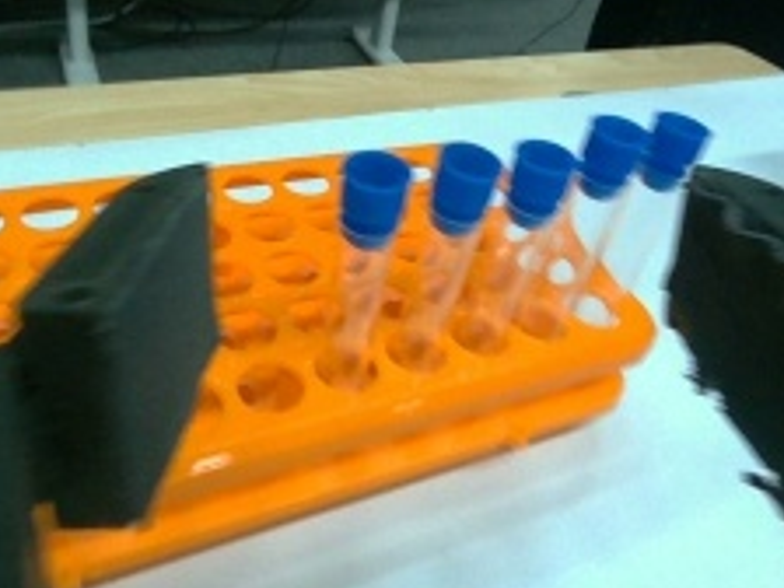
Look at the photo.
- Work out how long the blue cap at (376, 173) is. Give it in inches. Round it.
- 1 inch
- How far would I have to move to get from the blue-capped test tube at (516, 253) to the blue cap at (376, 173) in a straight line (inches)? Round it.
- 2 inches
